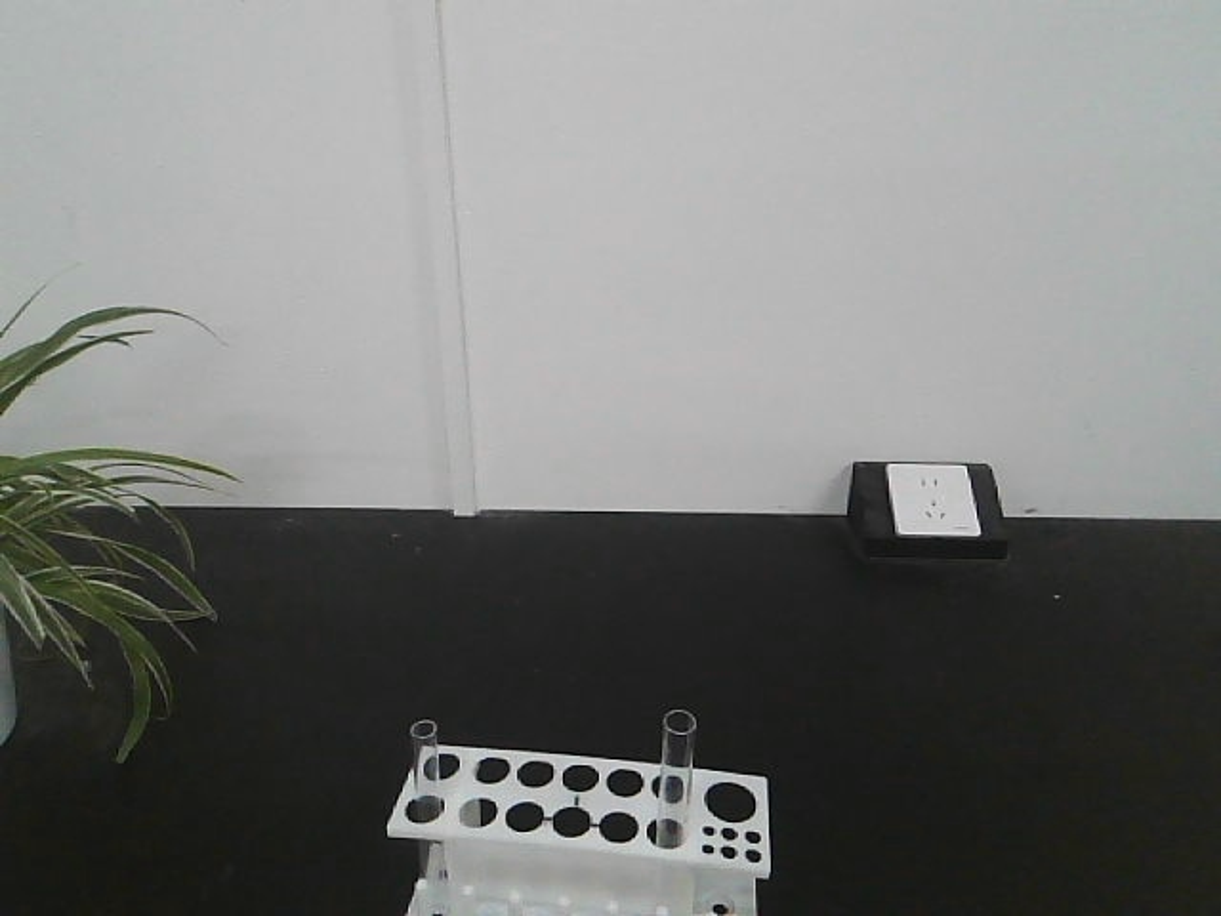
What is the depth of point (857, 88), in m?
0.881
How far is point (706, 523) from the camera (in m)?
1.056
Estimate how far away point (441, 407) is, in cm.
101.8
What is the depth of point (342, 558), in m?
0.993
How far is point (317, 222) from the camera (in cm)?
95.0
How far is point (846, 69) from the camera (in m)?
0.875
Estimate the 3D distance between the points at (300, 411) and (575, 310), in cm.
32.7
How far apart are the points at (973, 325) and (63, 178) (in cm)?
93.5
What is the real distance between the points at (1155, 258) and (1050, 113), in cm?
18.8
